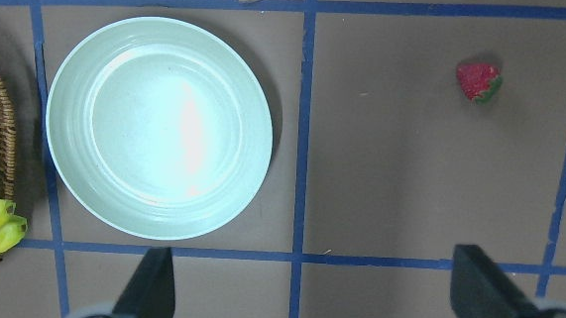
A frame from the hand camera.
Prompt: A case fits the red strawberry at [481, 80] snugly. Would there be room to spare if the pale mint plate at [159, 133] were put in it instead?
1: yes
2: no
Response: 2

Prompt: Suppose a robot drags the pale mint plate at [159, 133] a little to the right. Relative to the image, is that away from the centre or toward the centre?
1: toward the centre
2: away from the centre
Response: 1

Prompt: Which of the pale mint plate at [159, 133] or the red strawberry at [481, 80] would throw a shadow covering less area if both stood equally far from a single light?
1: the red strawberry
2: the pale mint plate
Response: 1

